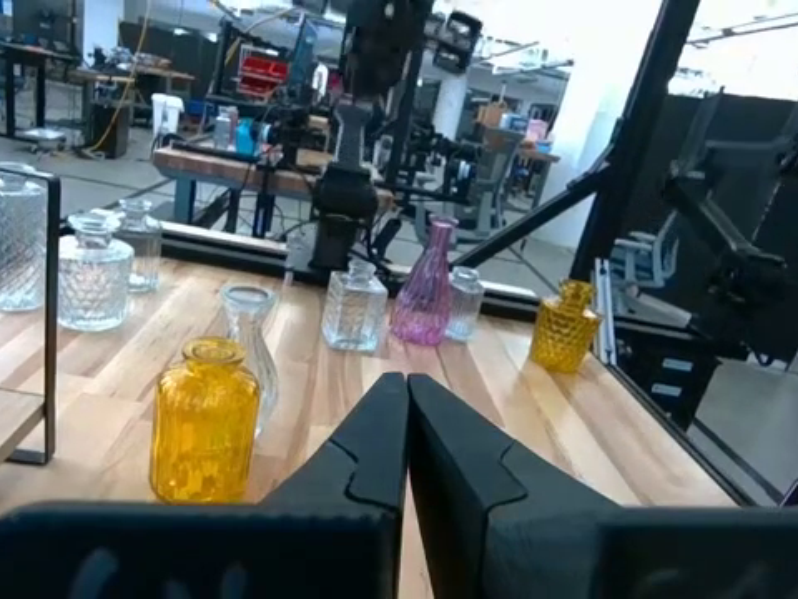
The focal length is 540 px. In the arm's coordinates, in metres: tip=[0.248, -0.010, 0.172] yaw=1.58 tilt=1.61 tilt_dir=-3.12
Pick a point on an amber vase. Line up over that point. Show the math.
Amber vase: at (208, 421)
Where the gripper would land: below the image
Error right in the image ≈ -0.076 m
Error up in the image ≈ 0.167 m
Image right, in the arm's axes = (cos(yaw), sin(yaw)) = (cos(1.58), sin(1.58)) = (-0.009, 1.000)
Image up, in the arm's axes = (-sin(yaw), cos(yaw)) = (-1.000, -0.009)
Move = error right × image right + error up × image up = -0.076 × (-0.009, 1.000) + 0.167 × (-1.000, -0.009) = (-0.166, -0.078) m
Target = tip + move = (0.248, -0.010) + (-0.166, -0.078) = (0.082, -0.088) m
Length of the move = √((-0.166)² + (-0.078)²) = 0.183 m
Lined up before the move (within 0.02 m)? 0.183 ≥ 0.02, so no
